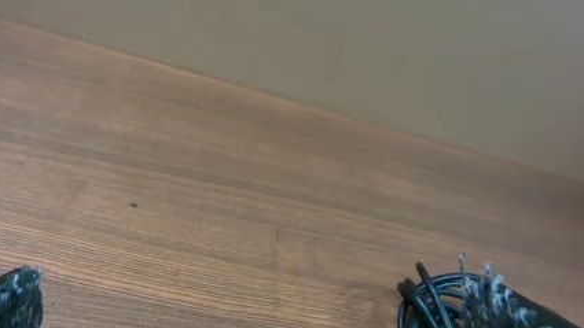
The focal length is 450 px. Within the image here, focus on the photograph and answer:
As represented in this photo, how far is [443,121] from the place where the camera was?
0.68m

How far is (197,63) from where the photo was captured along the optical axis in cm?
59.9

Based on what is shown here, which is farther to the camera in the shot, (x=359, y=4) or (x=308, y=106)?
(x=308, y=106)

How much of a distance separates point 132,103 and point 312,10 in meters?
0.26

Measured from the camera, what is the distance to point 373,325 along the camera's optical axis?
0.34m

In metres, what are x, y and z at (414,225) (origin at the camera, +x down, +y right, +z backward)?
(0.063, 0.125, -0.476)

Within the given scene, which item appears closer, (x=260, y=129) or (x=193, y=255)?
(x=193, y=255)

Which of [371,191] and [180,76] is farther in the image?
[180,76]

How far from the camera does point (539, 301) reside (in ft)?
1.46

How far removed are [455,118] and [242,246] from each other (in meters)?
0.45

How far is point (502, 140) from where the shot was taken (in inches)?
27.82

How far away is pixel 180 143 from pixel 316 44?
252 millimetres

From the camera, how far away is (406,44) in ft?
1.99

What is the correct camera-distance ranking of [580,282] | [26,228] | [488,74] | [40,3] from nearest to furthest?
[26,228] → [580,282] → [40,3] → [488,74]

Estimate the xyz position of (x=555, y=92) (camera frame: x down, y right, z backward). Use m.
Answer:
(-0.104, 0.381, -0.666)

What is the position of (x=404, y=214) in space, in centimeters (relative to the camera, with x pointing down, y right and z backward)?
(5.3, 11.9, -48.8)

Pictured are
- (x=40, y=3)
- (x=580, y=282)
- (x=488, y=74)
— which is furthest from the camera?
(x=488, y=74)

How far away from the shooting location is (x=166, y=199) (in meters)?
0.37

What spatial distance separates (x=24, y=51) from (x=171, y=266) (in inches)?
13.81

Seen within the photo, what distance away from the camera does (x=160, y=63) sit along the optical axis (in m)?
0.58

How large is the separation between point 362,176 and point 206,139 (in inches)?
7.27

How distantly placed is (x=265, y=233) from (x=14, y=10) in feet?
1.48

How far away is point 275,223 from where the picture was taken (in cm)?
40.0
